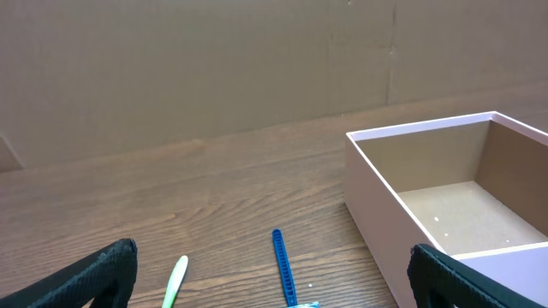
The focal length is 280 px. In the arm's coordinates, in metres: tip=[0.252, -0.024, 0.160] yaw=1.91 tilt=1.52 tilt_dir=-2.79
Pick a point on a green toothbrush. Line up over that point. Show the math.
Green toothbrush: at (180, 269)
Where the gripper would land: below the picture
Offset right in the picture ≈ -0.120 m
Offset up in the picture ≈ 0.134 m
Picture right, in the arm's axes = (cos(yaw), sin(yaw)) = (cos(1.91), sin(1.91)) = (-0.333, 0.943)
Picture up, in the arm's axes = (-sin(yaw), cos(yaw)) = (-0.943, -0.333)
Move = offset right × picture right + offset up × picture up = -0.120 × (-0.333, 0.943) + 0.134 × (-0.943, -0.333) = (-0.086, -0.158) m
Goal = tip + move = (0.252, -0.024) + (-0.086, -0.158) = (0.166, -0.182) m
Length of the move = √((-0.086)² + (-0.158)²) = 0.180 m
Lined up already (within 0.02 m)? 0.180 ≥ 0.02, so no
